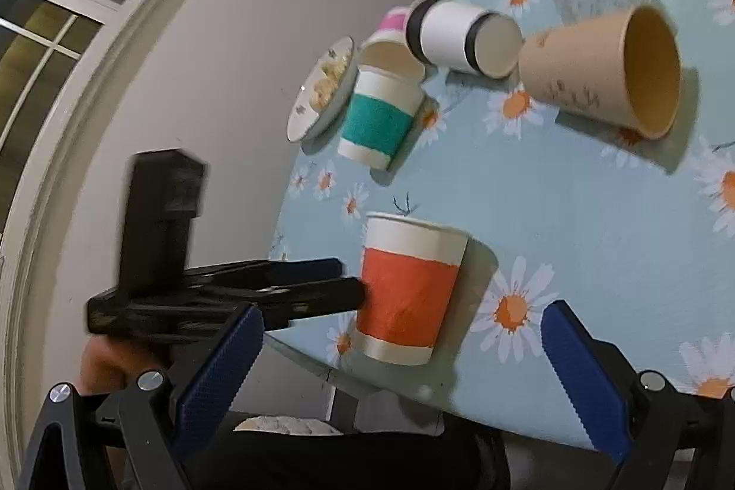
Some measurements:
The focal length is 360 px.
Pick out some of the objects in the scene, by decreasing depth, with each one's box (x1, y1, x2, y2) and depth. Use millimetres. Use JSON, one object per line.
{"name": "white plate", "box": [287, 37, 357, 143], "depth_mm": 636}
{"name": "pink paper cup", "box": [358, 7, 425, 83], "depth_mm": 354}
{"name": "green paper cup", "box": [337, 66, 424, 169], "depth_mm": 335}
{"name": "orange paper cup", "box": [353, 213, 468, 366], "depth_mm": 210}
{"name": "brown paper cup", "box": [519, 5, 680, 139], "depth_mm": 132}

